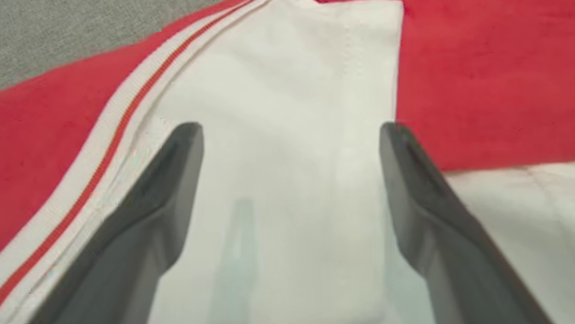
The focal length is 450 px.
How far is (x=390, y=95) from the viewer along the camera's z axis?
143mm

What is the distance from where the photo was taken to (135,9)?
0.216 metres

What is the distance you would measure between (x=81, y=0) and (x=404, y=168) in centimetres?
21.1

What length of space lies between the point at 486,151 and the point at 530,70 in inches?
1.36

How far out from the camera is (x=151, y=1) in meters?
0.217

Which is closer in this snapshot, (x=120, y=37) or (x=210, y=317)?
(x=210, y=317)

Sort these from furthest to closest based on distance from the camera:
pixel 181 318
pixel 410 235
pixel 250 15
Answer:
pixel 250 15, pixel 181 318, pixel 410 235

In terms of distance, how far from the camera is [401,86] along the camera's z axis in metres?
0.144

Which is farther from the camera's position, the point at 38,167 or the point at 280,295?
the point at 38,167

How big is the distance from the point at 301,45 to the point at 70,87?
0.088m

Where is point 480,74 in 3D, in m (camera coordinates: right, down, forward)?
(0.065, -0.030, 0.148)

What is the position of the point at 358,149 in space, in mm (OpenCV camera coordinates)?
(22, -4, 140)

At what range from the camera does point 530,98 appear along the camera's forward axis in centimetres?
14.8

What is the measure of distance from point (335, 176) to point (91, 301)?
0.283 ft

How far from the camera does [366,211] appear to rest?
13.4 centimetres

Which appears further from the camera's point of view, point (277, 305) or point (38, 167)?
point (38, 167)

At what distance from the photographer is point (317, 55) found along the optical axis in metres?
0.146

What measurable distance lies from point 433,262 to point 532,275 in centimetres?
9.1

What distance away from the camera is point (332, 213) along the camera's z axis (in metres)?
0.136

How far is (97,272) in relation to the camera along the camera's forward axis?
6.9 centimetres

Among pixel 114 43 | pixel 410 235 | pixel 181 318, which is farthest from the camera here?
pixel 114 43

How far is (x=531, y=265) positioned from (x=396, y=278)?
4.5cm

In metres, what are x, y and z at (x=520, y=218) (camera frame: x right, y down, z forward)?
(0.072, 0.017, 0.140)
